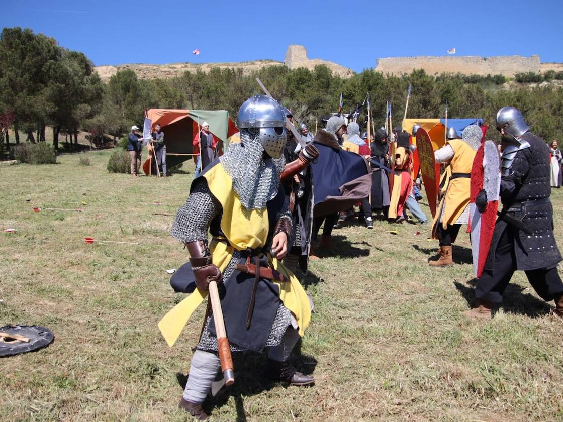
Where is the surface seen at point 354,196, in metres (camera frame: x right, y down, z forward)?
(0.89, -0.18, 5.52)

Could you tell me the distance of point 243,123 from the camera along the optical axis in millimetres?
2473

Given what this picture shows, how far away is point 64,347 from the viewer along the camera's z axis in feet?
10.9

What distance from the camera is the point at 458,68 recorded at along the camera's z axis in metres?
60.0

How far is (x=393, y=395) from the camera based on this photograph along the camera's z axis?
2.87 meters

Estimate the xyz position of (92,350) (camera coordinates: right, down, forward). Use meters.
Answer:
(-1.39, 1.02, 3.31)

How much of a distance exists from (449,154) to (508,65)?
63.5 meters

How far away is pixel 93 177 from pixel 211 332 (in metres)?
12.7

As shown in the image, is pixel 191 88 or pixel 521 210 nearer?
pixel 521 210

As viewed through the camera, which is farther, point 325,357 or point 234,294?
point 325,357

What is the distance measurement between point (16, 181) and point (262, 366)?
11336 millimetres

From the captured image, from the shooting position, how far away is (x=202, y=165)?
14.2m

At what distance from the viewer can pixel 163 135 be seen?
1493 cm

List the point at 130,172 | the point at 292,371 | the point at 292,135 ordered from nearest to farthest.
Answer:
1. the point at 292,371
2. the point at 292,135
3. the point at 130,172

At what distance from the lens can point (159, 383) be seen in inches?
115

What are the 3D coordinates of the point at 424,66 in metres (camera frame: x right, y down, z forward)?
(18.95, -19.22, 59.91)

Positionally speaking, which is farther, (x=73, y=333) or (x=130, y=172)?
(x=130, y=172)

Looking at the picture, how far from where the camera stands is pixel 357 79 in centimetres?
3058

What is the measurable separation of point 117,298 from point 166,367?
1.41 metres

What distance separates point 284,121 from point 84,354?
220 cm

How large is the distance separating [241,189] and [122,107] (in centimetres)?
3316

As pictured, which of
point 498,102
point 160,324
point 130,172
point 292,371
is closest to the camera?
point 160,324

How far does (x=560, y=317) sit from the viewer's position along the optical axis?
3.95 m
